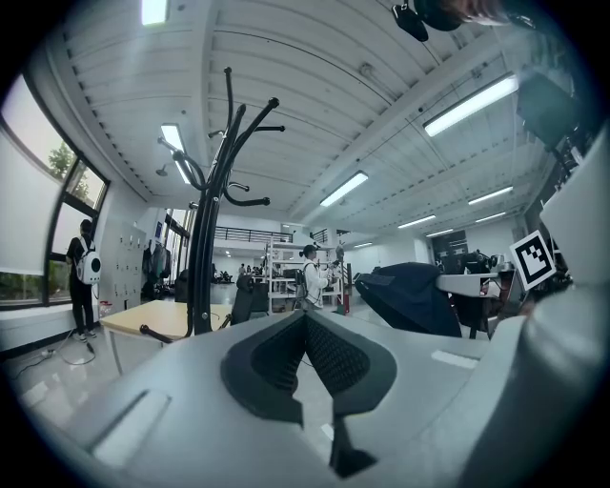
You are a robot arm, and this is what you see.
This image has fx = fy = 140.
Input: Say the depth of the garment at pixel 410,297. Give it in meters.
Output: about 0.18 m
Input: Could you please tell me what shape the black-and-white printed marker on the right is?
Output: The marker is square.
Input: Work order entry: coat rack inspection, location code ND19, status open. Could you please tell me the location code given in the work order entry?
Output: ND19
Input: Distance, the garment at pixel 410,297 to pixel 260,194? Give it in meters.
Output: about 3.33 m
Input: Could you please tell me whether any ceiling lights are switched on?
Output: Yes, several ceiling lights are on.
Input: Where along the depth axis is the stand at pixel 205,256, counting from the camera? Give it in meters.
Output: about 0.27 m
Input: Which is closer to where the photo was taken from, pixel 394,183 or pixel 410,147?
Output: pixel 410,147
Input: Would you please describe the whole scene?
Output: This is a wide fisheye view of a large indoor room with a white ribbed ceiling and bright strip lights, seen over a pale gripper with dark textured fingers. A black coat rack rises beside a light-topped table, and a person with a backpack stands near the windows on the left. Further back are another person, white shelving and a dark blue draped item.
